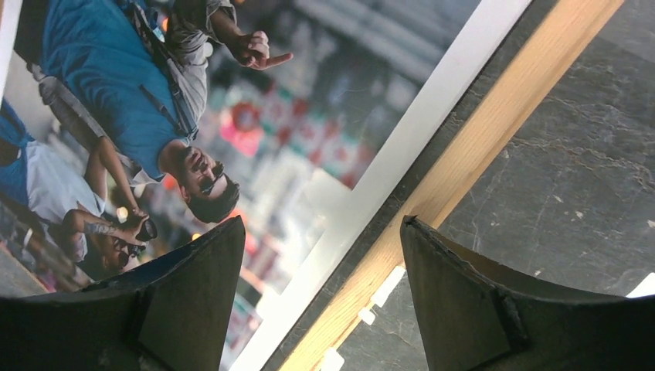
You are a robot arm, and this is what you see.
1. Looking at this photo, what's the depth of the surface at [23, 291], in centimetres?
29.4 centimetres
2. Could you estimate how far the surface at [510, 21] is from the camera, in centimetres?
13.9 centimetres
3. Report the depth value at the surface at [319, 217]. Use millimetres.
185 millimetres
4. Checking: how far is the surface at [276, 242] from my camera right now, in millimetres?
198 millimetres
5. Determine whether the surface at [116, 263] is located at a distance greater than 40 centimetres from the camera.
No
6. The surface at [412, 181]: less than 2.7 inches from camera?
No
